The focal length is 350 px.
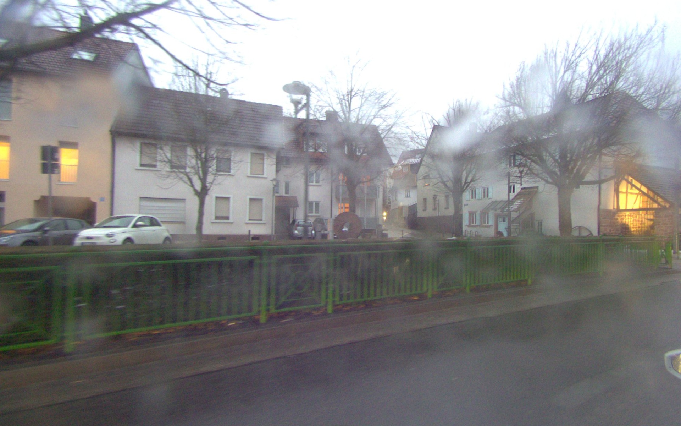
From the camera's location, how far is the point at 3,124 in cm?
1795

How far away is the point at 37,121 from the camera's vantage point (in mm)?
18450

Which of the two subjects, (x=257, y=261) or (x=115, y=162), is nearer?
(x=257, y=261)

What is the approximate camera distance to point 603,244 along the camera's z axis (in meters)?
9.40

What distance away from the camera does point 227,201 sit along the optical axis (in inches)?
888

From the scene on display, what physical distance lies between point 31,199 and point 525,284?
910 inches

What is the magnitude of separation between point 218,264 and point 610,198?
86.7ft

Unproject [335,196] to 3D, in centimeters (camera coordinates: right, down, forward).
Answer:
(-69, -171, 3246)

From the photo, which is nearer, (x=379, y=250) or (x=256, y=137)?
(x=379, y=250)

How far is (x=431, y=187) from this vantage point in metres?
41.9

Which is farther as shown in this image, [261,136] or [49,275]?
[261,136]

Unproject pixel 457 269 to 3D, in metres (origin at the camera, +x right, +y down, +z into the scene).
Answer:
(2.15, 0.98, 6.59)

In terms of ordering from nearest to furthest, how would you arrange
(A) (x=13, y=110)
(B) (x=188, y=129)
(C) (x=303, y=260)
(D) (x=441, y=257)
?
1. (C) (x=303, y=260)
2. (D) (x=441, y=257)
3. (B) (x=188, y=129)
4. (A) (x=13, y=110)

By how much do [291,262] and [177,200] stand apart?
1907cm

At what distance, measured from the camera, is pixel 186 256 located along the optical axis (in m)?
4.12

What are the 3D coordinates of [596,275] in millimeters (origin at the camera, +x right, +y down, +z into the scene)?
(6220, 1407, 8558)

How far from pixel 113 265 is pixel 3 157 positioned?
69.7ft

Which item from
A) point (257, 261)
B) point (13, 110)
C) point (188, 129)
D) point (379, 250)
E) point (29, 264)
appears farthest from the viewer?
point (13, 110)

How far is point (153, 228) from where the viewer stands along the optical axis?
1359 centimetres

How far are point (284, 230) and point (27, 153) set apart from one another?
17.1 m

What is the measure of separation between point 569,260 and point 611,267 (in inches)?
89.0

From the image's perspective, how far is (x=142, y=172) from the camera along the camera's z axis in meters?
20.6

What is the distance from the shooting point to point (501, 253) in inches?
289
